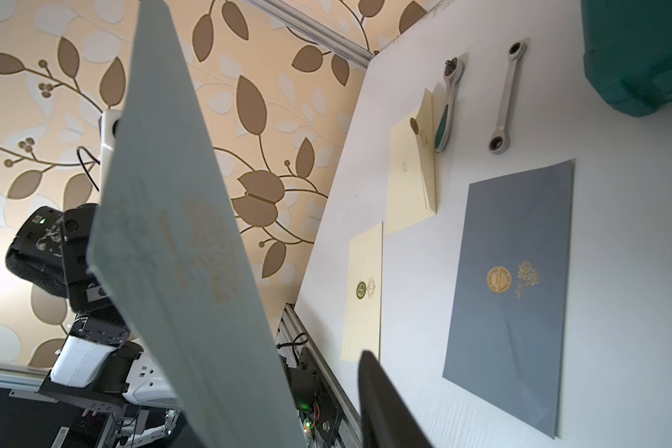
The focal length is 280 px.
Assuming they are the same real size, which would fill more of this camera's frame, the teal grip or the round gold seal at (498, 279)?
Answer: the round gold seal
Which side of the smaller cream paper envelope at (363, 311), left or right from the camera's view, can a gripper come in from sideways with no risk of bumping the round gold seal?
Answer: left
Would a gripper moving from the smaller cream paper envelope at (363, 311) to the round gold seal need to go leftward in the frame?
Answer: no
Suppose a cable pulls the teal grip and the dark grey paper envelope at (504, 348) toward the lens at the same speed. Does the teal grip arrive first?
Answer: no
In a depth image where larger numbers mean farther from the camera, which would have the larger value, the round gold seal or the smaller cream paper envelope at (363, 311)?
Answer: the smaller cream paper envelope
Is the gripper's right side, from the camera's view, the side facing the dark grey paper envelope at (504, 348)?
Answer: yes
